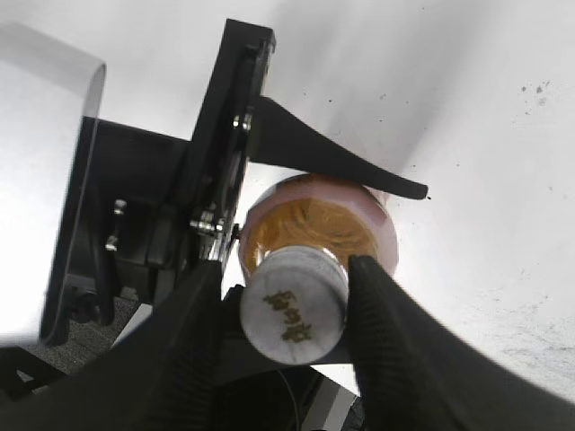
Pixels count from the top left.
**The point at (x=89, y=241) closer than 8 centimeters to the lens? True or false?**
false

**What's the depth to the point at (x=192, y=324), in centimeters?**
8.7 centimeters

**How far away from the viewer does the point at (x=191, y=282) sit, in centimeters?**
10.0 centimeters

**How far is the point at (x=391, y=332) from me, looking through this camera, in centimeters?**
8.2 centimeters

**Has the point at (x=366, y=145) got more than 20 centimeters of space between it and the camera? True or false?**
true

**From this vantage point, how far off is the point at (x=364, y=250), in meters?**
0.152 meters

